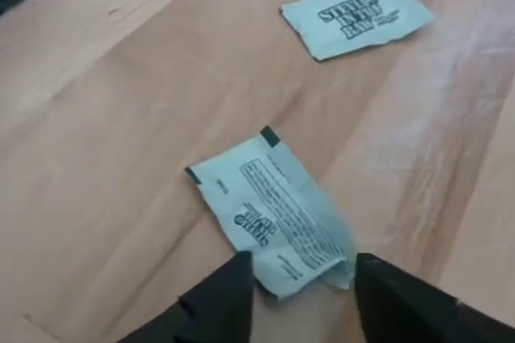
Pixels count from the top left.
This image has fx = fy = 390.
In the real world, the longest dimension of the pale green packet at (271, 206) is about 0.048 m.
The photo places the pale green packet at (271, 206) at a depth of 0.118 m.
